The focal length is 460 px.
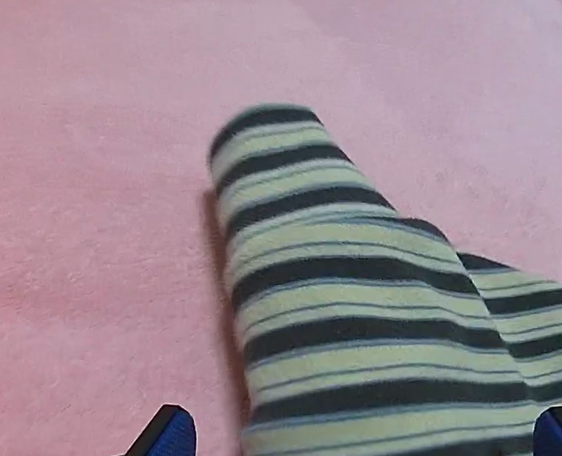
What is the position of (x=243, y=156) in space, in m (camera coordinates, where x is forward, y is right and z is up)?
(0.185, -0.016, 0.029)

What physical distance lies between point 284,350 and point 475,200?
0.184 m

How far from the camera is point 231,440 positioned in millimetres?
152

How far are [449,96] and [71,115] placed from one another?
27.1 centimetres

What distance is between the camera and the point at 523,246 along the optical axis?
25.0 centimetres

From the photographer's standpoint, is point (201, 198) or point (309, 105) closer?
point (201, 198)

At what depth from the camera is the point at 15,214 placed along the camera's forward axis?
0.199 m

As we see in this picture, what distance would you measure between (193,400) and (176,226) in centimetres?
8.1

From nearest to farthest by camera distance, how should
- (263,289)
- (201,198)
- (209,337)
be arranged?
(263,289), (209,337), (201,198)

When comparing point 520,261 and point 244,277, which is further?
point 520,261

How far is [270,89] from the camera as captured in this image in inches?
11.58

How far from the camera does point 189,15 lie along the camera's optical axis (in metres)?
0.344

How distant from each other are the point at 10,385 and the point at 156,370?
6.0 cm

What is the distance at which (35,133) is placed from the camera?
0.240 meters

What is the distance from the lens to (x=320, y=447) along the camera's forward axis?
0.115 metres

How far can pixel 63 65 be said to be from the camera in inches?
11.11

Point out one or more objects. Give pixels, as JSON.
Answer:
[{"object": "small striped garment", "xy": [399, 379]}]

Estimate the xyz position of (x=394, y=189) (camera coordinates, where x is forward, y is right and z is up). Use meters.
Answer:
(0.256, 0.064, 0.022)
